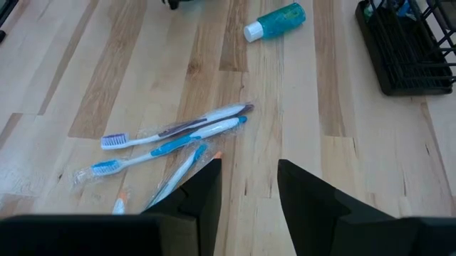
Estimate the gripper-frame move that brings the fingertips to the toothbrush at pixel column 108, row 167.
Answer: Left by 14.2 centimeters; down by 7.3 centimeters; forward by 12.6 centimeters
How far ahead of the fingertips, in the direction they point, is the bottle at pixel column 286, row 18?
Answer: 26.5 centimeters
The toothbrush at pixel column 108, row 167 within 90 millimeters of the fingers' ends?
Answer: No
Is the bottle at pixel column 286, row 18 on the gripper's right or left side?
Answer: Right
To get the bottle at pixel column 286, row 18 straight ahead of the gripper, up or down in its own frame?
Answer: Up
